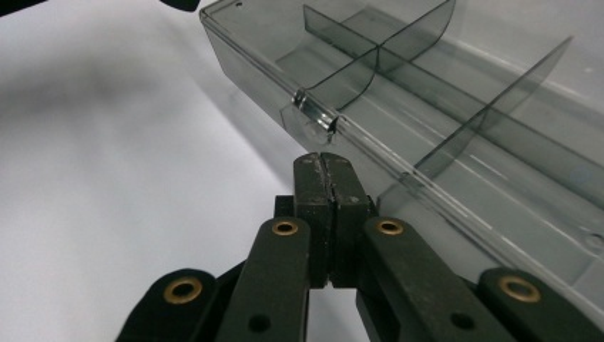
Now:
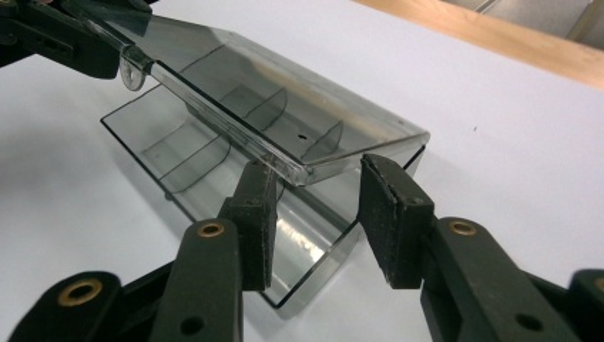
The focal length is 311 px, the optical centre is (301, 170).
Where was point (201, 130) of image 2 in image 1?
[322, 54]
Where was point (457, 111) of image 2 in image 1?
out of view
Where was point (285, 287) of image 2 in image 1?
hidden
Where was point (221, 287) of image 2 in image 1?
on the gripper
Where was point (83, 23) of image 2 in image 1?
moved
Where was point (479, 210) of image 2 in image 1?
out of view
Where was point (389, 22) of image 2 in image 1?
out of view
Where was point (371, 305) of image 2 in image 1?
out of view
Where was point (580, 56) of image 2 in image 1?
out of view
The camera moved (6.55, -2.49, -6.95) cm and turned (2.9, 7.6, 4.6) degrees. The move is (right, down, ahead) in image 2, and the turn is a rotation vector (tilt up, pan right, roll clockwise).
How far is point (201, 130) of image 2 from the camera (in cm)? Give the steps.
Match in image 1: (322, 54)
Lens distortion: small
Without the rotation = (322, 54) rotated by (-2.9, -7.6, -4.6) degrees = (272, 72)
Parallax in x = 272 - 201 = 71 px
Pixels from centre = 272 - 301 = -29 px
Depth = (focal length * move right - pixels from centre * move ahead) / parallax = (311 * 6.55 - (-29) * (-6.95)) / 71 = (2037.05 - 201.55) / 71 = 1835.5 / 71 = 25.9 cm
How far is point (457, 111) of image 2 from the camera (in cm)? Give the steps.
Match in image 1: out of view, so can't triangulate
Depth: about 25.6 cm
